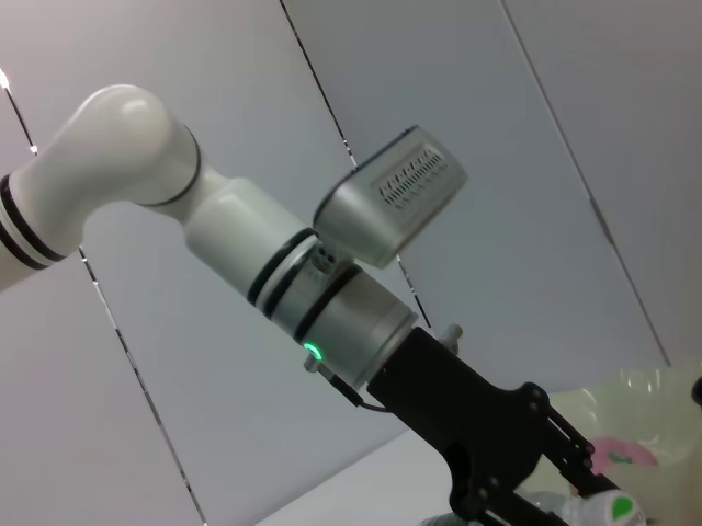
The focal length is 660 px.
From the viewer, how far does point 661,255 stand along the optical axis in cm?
59.7

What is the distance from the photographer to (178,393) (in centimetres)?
85.2

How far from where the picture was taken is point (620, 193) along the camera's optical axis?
23.91 inches

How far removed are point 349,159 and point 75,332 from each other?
44.6 centimetres

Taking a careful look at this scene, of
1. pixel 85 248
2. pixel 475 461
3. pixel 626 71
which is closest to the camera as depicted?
pixel 475 461

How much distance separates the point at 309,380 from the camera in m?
0.919

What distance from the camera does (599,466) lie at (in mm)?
469

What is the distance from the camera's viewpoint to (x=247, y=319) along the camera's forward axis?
89.8cm

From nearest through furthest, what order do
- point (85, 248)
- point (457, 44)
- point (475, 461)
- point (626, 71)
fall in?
point (475, 461)
point (626, 71)
point (457, 44)
point (85, 248)

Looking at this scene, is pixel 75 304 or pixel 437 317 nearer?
pixel 75 304

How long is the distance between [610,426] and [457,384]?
0.271 meters

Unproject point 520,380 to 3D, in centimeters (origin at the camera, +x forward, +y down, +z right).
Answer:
(85.4, 14.9, 20.8)

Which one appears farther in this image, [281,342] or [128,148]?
[281,342]

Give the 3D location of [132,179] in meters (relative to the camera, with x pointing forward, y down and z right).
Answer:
(0.388, -0.050, -0.131)

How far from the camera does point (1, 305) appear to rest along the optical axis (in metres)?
0.787

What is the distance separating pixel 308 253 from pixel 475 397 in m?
0.127

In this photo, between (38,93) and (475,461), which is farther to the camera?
(38,93)

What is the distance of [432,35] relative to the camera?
73.6 centimetres

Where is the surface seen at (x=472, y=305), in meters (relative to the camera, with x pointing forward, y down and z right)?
(0.880, 0.054, 0.151)

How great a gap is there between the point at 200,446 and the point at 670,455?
1.823 ft

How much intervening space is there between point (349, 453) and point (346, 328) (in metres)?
0.590

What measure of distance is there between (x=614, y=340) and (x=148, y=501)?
1.891 feet

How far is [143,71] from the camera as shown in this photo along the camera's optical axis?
896 mm
